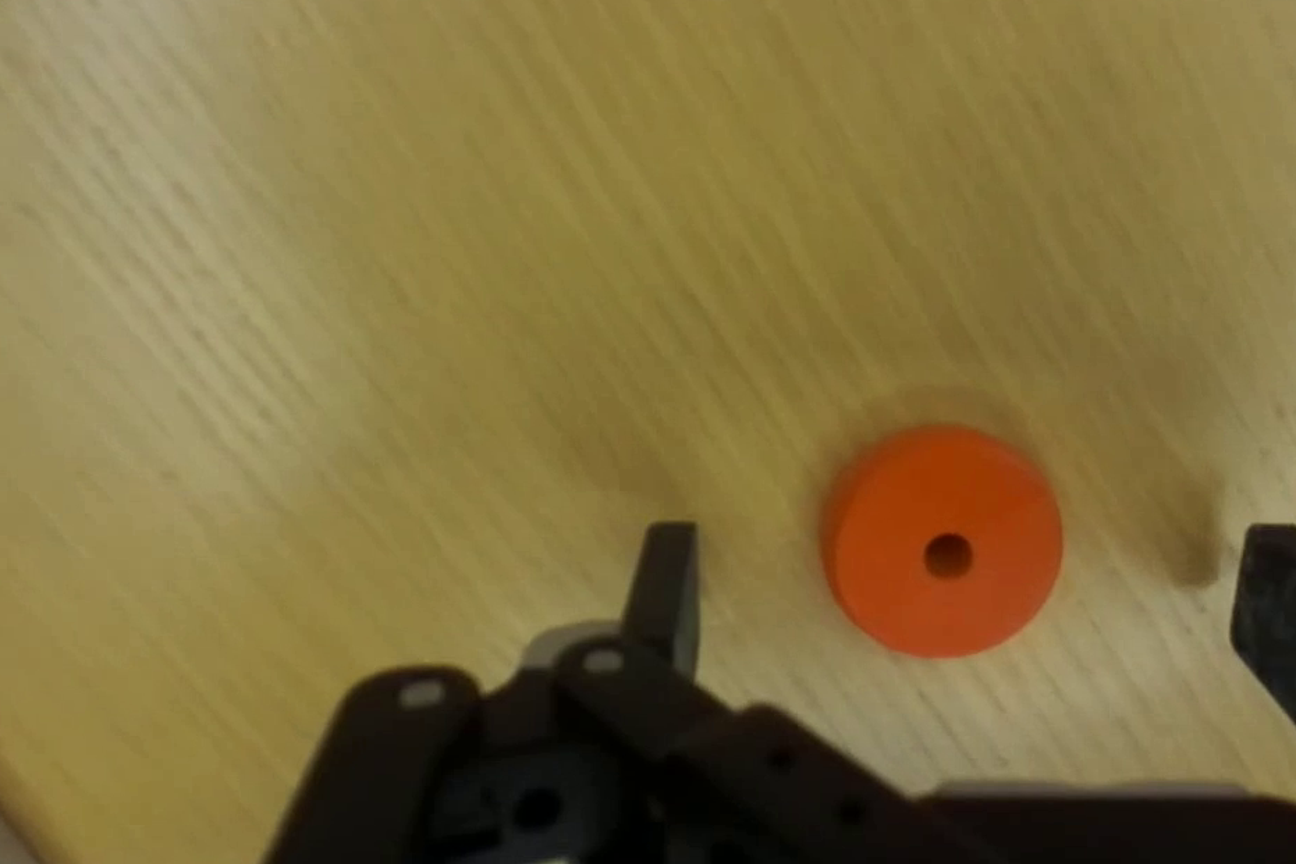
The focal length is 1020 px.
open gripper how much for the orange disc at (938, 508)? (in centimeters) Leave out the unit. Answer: 3.7
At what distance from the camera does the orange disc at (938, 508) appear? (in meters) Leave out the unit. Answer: 0.155
